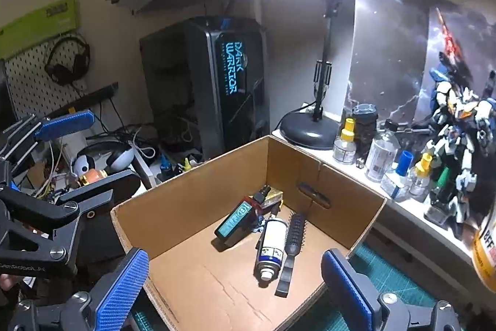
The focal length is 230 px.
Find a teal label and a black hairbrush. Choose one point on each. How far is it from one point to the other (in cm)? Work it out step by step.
Teal label: at (236, 216), depth ~ 41.6 cm
Black hairbrush: at (295, 237), depth ~ 42.4 cm
Difference in the image plane ~ 12.4 cm
Depth difference = 42.4 - 41.6 = 0.8 cm
Distance = sqrt(difference in the image plane**2 + depth difference**2) = sqrt(12.4**2 + 0.8**2) = 12.4 cm
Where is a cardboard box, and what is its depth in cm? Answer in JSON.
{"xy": [208, 295], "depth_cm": 35.2}
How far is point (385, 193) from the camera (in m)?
0.322
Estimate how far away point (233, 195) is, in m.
0.474
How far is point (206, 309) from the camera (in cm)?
33.1
